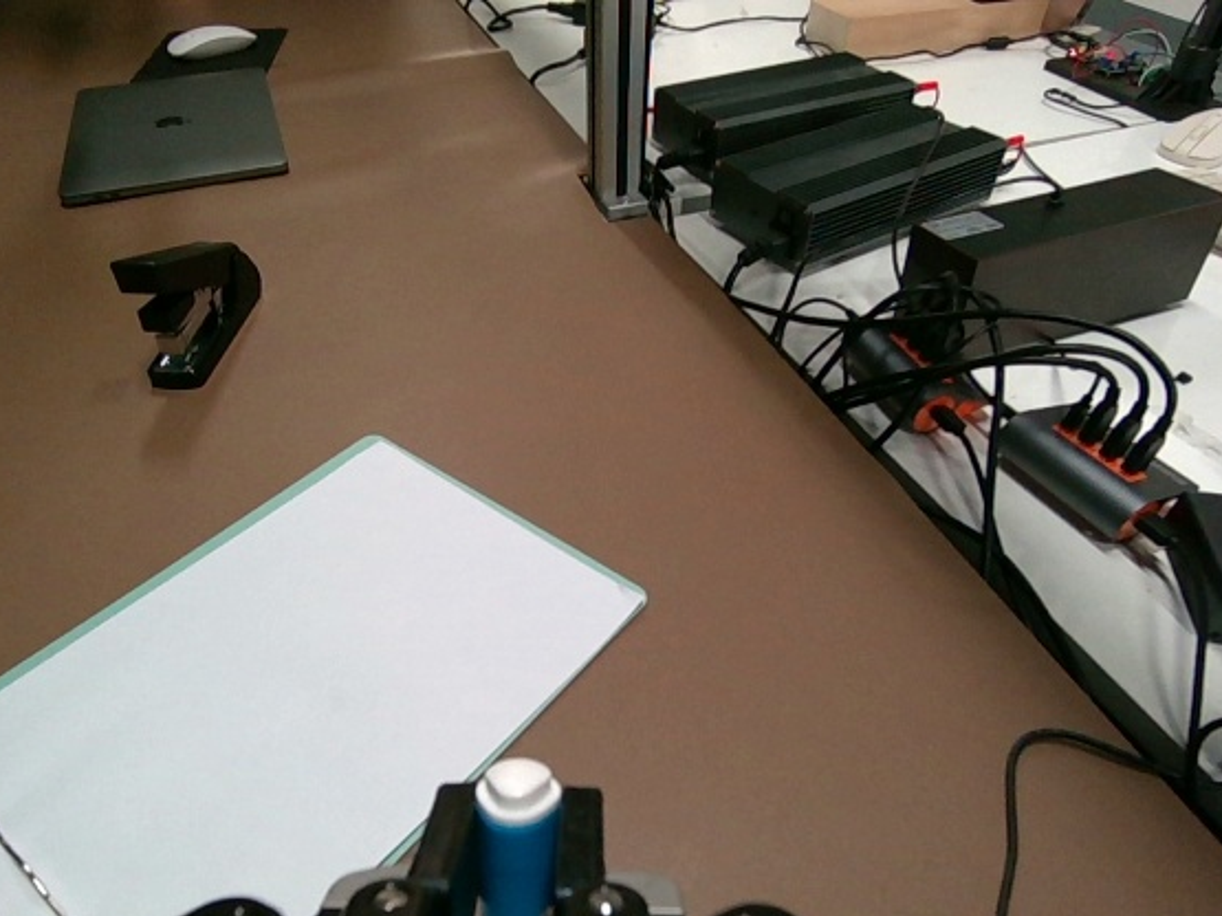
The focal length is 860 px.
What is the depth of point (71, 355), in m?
0.62
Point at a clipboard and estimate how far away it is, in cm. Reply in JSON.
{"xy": [249, 727], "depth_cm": 39.7}
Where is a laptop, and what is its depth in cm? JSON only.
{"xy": [146, 137], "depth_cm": 88.3}
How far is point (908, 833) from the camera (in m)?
0.36
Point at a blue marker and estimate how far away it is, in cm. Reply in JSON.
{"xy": [518, 793], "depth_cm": 14.7}
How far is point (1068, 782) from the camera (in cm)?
37.5
